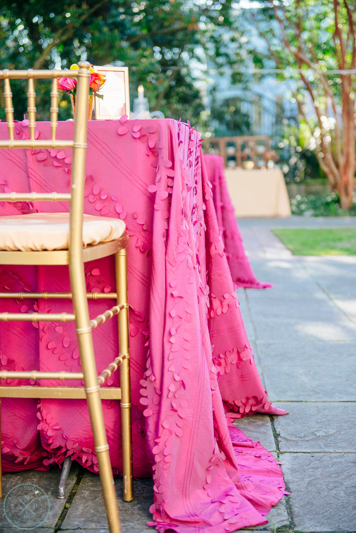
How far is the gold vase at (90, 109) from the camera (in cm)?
148.6
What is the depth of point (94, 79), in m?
1.48
